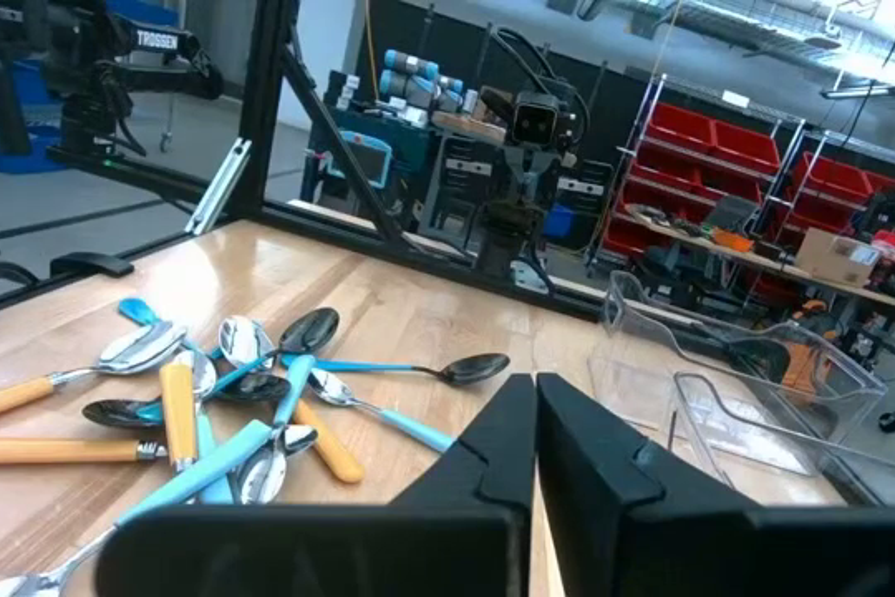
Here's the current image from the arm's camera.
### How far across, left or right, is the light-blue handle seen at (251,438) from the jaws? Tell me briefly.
Probably 5.6 inches to the left.

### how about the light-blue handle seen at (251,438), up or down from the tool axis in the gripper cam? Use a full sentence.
Shift down, then it points at the light-blue handle seen at (251,438).

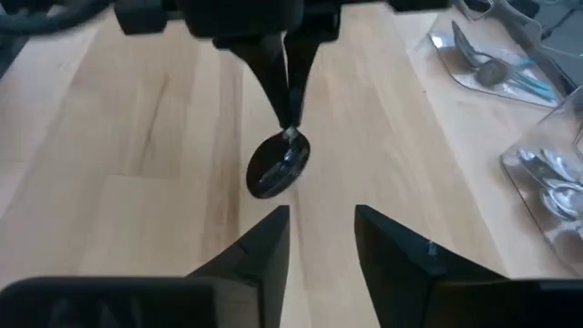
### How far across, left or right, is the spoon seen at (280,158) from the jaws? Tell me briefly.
Probably 0.7 inches to the left.

